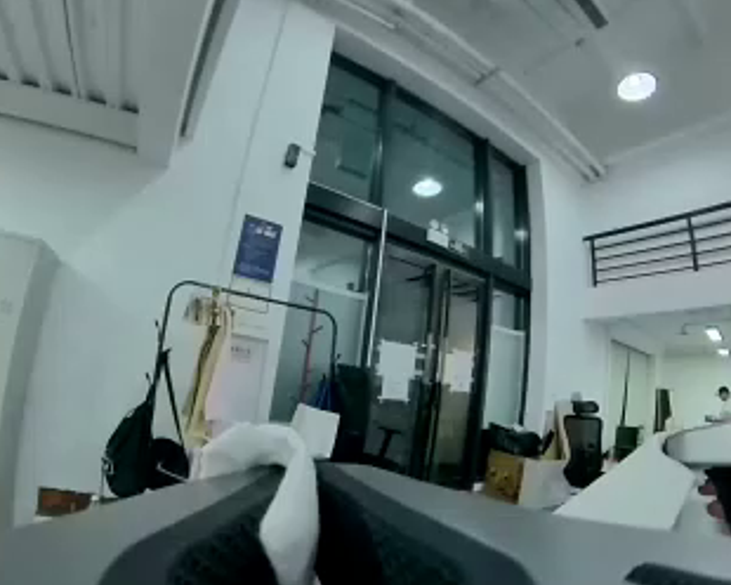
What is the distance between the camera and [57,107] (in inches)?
64.37

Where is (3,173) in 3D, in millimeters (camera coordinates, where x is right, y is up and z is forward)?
(-2233, 770, 1488)

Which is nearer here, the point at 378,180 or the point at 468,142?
the point at 378,180

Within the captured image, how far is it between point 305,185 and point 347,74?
6.510 feet

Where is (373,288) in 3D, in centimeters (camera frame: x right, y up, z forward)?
(7.9, 3.4, 334.9)

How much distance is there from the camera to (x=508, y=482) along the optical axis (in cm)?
372.0

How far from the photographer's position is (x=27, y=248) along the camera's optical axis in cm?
127.1

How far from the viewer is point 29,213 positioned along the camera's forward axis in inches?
62.45

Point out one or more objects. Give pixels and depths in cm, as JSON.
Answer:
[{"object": "black clothes rack", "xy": [218, 288], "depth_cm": 186.9}]

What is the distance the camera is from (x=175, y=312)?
206.9cm

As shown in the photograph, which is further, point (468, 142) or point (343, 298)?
point (468, 142)

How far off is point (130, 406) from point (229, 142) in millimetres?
1986

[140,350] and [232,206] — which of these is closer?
[140,350]

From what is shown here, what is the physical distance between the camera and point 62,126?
1684mm

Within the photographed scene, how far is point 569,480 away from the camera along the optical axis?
3338mm

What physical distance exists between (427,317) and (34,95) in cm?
390.7

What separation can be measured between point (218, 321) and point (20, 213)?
1506 millimetres

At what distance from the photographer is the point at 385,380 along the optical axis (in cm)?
339.5
